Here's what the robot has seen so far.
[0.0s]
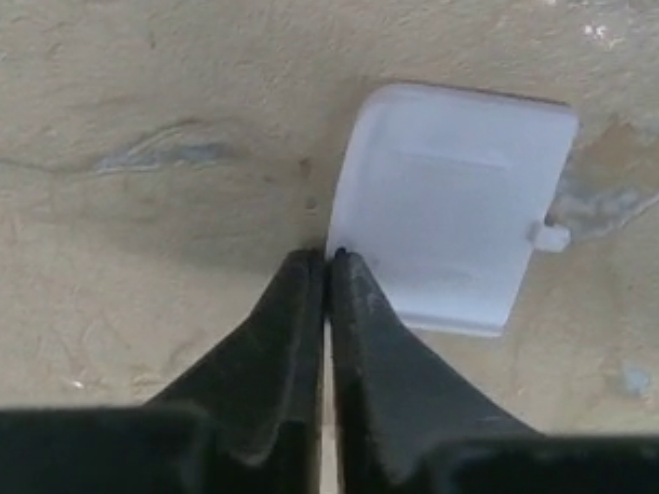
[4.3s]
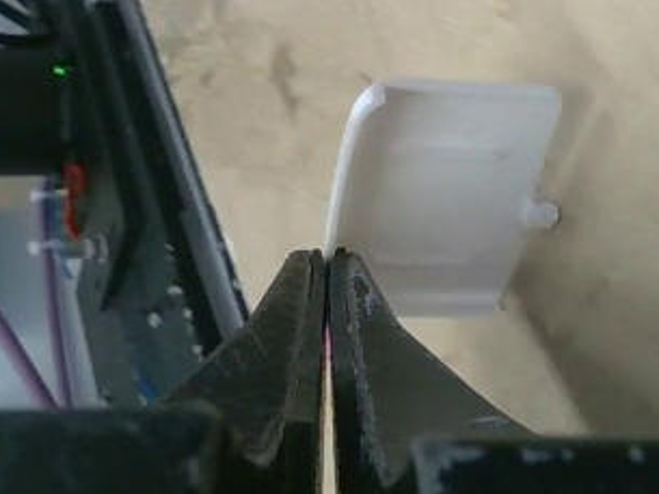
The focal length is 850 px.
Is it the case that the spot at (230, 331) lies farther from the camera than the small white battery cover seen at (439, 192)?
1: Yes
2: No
1

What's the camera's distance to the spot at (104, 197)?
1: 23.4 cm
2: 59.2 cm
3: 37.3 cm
3

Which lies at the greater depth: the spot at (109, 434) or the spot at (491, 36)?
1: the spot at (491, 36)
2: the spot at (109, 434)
1

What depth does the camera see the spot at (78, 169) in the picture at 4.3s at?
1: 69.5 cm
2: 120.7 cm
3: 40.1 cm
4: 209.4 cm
3

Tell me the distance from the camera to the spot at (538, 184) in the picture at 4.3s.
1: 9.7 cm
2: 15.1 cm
2

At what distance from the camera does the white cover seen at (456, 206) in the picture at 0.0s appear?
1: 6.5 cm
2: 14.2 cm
2

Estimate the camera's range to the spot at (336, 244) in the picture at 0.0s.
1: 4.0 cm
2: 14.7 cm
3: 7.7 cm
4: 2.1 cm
2

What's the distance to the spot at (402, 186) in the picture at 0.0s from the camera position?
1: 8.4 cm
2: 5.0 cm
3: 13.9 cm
3

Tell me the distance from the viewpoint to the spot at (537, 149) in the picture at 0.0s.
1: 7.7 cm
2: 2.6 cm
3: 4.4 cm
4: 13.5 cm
4

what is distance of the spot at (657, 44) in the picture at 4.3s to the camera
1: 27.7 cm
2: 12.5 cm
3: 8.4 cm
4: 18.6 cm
2

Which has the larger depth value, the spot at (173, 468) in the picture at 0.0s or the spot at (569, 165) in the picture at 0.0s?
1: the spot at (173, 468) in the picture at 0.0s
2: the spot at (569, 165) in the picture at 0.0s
2

